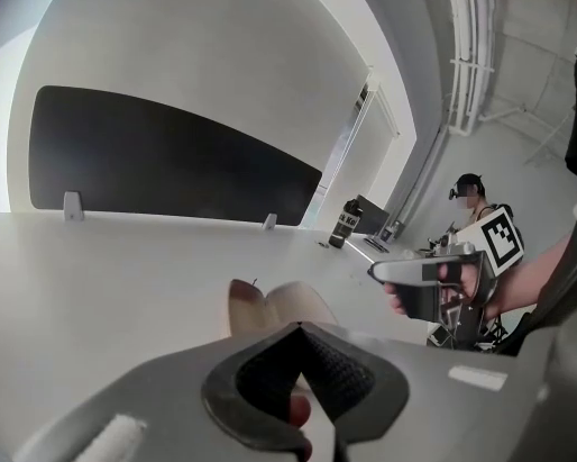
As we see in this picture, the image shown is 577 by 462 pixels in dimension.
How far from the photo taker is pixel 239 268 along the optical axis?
0.337 m

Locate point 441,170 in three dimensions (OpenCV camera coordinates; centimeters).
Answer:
(247.4, -104.4, 209.9)

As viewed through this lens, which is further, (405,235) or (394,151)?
(405,235)

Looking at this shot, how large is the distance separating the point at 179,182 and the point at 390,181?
64.44 inches

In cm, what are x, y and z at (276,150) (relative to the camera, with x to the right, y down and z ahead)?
(-3.4, -22.5, 45.3)

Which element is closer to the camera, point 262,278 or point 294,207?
point 262,278

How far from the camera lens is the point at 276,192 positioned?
1.749 feet

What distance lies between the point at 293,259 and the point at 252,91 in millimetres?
570

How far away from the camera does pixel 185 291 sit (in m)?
0.232

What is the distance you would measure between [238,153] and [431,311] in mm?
490

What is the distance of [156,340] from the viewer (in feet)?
0.482

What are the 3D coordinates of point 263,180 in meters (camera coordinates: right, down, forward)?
(-0.073, -0.145, 0.481)

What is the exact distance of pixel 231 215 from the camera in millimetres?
475

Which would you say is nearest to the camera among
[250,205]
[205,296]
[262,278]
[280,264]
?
[205,296]

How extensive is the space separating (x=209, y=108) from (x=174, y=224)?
0.365 meters

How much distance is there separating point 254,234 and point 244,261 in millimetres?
153

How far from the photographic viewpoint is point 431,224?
2210mm

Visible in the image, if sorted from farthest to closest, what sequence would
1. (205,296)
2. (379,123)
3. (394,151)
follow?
1. (394,151)
2. (379,123)
3. (205,296)

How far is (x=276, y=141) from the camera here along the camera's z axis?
0.654 meters

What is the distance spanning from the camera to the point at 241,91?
1.547ft

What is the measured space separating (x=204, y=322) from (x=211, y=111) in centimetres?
56.5

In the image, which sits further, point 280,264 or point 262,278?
point 280,264

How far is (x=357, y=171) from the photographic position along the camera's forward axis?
1208 mm
